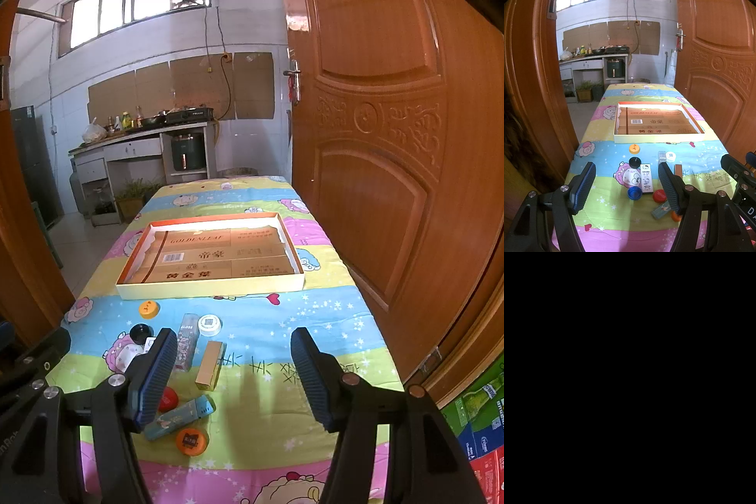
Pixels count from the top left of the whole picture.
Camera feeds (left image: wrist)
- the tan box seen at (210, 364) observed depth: 24.3 cm
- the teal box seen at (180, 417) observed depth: 19.2 cm
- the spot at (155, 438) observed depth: 17.1 cm
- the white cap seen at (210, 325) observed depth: 29.8 cm
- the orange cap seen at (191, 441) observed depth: 16.9 cm
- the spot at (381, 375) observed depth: 23.4 cm
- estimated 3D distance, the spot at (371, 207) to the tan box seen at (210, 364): 60.4 cm
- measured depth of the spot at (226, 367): 25.7 cm
